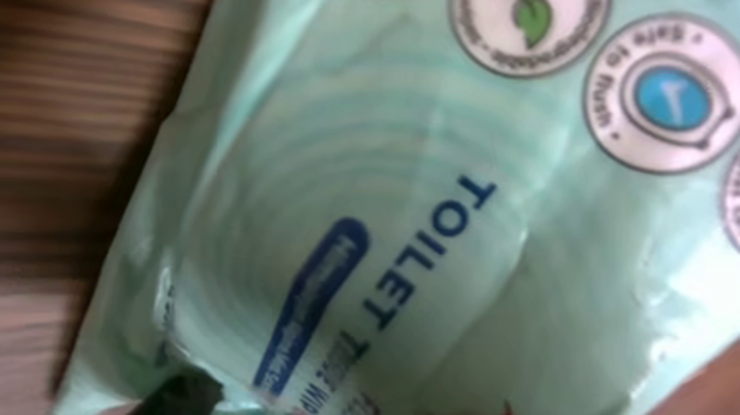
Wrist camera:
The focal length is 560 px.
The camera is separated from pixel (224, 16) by 7.7 cm.
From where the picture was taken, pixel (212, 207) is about 8.9 cm away.
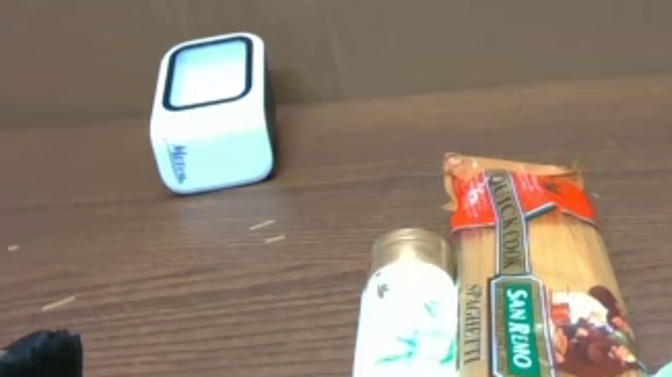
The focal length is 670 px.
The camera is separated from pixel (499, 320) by 30.1 cm.
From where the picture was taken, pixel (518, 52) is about 59.4 cm away.
